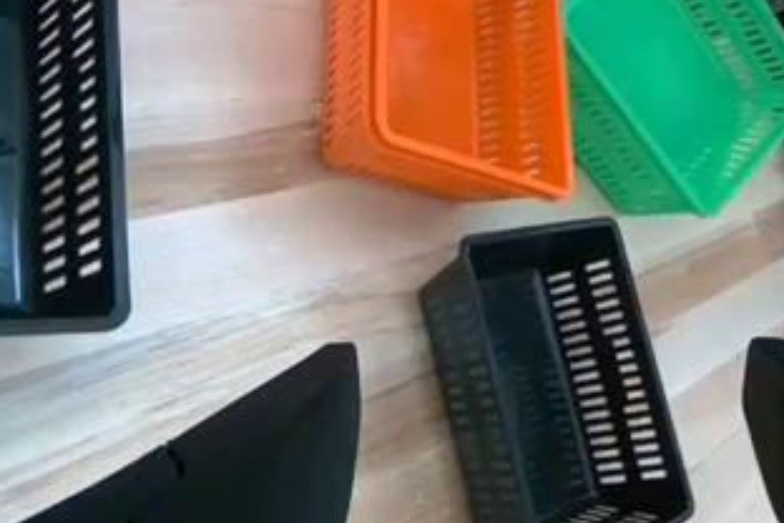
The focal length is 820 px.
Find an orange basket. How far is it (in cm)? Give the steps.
Position in the image: (446, 41)
Edge pixels: (327, 17), (559, 17)
Size in pixels = 559 - 327 = 232 px
True size ≈ 12.3 cm
Depth = focal length * true size / size in pixels = 820 * 12.3 / 232 = 43.5 cm
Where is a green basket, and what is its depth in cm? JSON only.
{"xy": [697, 91], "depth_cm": 59.4}
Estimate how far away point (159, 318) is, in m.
0.309
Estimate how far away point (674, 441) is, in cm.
40.5
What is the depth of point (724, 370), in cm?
56.5
